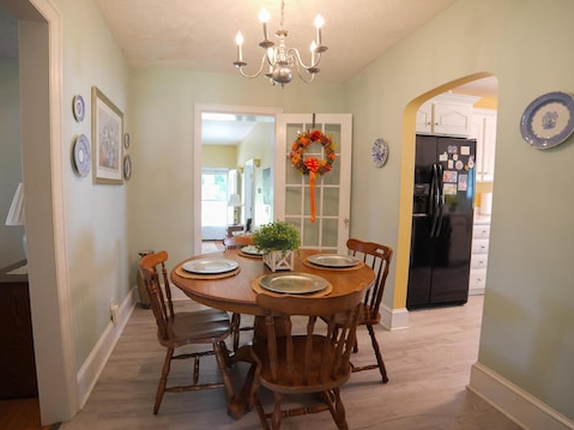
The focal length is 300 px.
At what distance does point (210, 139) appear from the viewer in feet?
24.5

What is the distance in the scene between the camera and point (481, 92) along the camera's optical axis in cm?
372

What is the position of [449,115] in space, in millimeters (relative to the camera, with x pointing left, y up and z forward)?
(-1652, 1024, 3274)

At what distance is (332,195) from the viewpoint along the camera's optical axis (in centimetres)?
341

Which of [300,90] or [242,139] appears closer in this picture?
[300,90]

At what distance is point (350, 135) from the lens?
3.31m

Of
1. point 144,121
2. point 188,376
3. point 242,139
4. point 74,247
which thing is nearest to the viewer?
point 74,247

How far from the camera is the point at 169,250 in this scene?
3.25 metres

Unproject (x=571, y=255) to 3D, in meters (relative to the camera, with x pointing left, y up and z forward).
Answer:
(-1.34, -0.19, 1.56)

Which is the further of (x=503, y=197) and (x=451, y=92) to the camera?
(x=451, y=92)

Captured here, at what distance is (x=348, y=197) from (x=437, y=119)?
118 cm

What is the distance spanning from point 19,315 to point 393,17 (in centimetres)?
310

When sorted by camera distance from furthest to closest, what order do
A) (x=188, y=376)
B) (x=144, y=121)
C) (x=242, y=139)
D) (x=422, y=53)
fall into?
(x=242, y=139) → (x=144, y=121) → (x=422, y=53) → (x=188, y=376)

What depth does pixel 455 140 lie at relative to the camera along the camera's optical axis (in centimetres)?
328

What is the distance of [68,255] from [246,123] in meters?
4.78

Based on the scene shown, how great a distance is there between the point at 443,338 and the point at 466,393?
0.75 metres

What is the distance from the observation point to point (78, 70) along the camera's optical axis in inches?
65.7

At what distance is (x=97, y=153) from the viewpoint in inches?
77.4

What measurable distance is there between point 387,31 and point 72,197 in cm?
256

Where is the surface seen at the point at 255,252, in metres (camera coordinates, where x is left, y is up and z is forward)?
(0.25, -0.28, 2.25)

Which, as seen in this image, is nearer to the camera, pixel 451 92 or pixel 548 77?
pixel 548 77

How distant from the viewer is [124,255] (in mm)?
2846

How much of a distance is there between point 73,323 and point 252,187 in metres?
5.33
